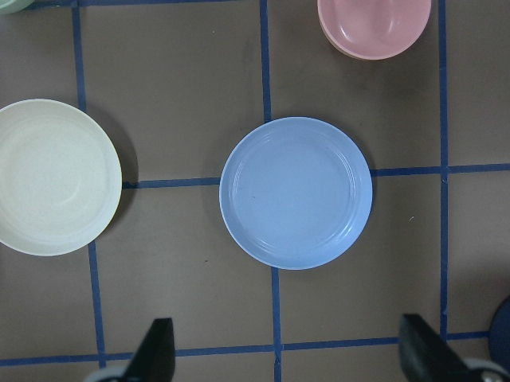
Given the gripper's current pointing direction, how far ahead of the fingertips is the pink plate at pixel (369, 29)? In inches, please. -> 13.9 in
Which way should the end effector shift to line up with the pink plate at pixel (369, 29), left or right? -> Right
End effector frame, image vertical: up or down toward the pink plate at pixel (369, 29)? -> Up
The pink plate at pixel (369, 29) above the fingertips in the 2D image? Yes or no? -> Yes
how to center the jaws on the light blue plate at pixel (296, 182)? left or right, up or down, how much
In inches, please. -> Right: 1.6 in; up: 1.2 in
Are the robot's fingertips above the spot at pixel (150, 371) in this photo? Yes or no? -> Yes
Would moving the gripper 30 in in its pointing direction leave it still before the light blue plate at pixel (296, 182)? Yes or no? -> No
